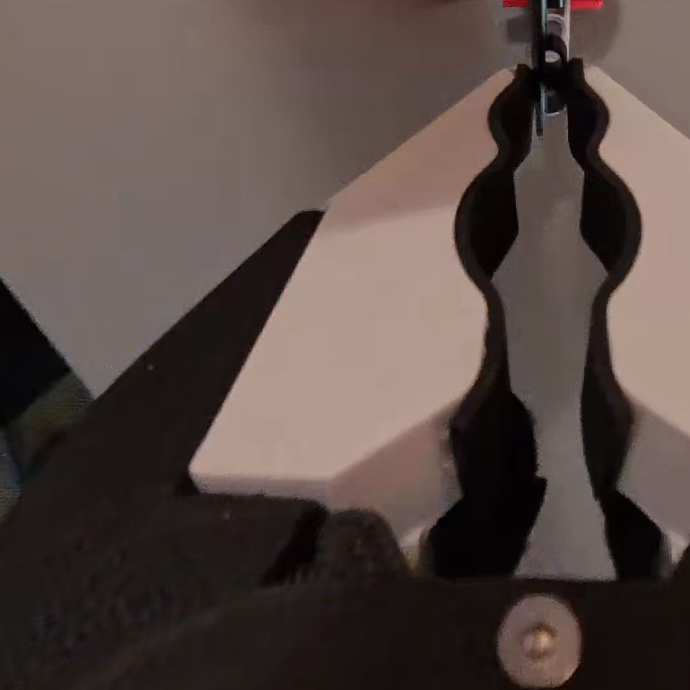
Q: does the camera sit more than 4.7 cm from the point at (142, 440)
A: yes
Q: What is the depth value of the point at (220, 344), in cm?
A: About 8.5 cm.
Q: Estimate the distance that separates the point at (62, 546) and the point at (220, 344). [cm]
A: Close to 2.1 cm.
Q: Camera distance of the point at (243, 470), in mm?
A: Estimated at 74 mm.
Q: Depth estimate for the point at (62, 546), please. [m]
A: Looks like 0.073 m.
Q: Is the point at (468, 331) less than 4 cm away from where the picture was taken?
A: no
